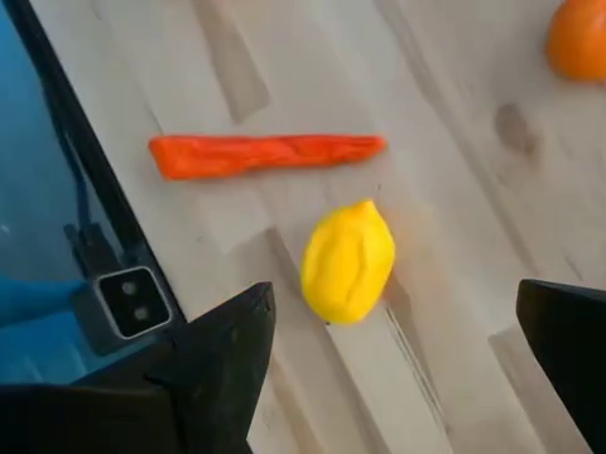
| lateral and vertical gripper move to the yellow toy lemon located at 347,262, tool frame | left 0.02 meters, then down 0.04 meters |
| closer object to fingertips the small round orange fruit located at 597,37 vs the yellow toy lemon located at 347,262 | the yellow toy lemon |
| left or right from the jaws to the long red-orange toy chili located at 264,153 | left |
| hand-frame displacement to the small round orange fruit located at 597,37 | right 0.10 meters, then up 0.07 meters, then forward 0.11 meters |
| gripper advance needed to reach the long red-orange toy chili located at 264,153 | 0.15 meters |
